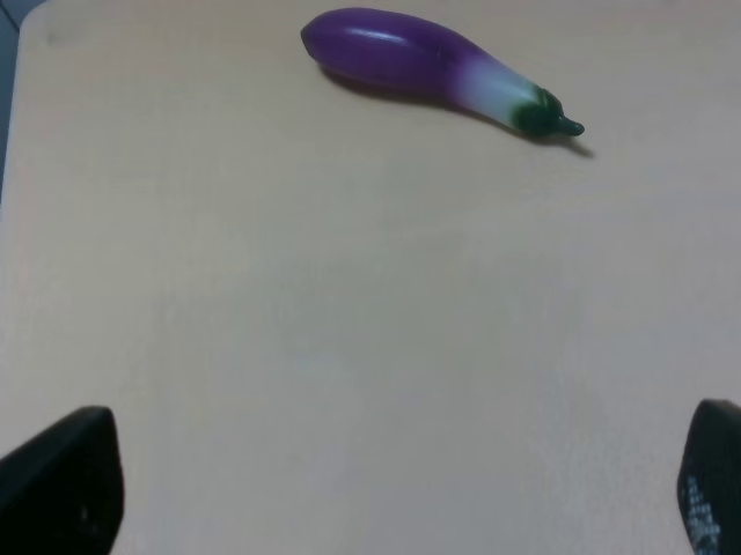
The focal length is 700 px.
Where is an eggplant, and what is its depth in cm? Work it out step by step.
Pixel: (400, 52)
Endpoints: (307, 24), (560, 103)
Size in pixels = sqrt((560 - 307)**2 + (103 - 24)**2) = 265 px
Actual size ~ 18.4 cm
Distance = focal length * actual size / size in pixels = 700 * 18.4 / 265 = 48.6 cm
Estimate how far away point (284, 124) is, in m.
0.513
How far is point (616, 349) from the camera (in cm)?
37.6
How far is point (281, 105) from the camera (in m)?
0.524
